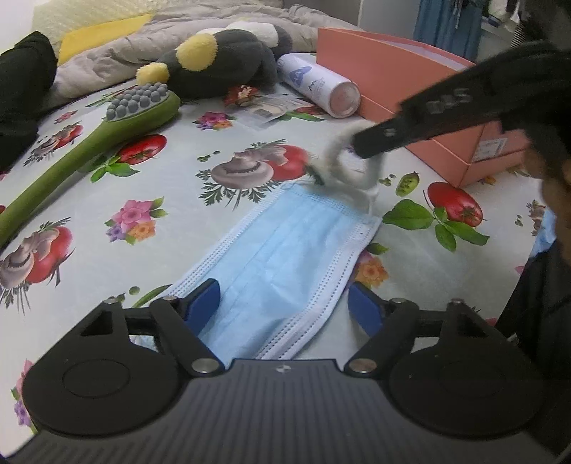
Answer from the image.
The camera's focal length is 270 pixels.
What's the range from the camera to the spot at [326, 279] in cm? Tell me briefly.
It's roughly 16.9 cm from the lens.

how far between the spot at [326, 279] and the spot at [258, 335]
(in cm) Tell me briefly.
Around 5.7 cm.

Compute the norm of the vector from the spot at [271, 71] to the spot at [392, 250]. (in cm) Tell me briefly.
It's about 35.3 cm.

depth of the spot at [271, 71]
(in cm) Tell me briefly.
38.9 cm.

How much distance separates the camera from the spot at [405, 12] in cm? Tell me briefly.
Estimated at 154.3 cm.

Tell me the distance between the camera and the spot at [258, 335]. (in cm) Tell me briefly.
The spot at [258, 335] sits about 14.2 cm away.

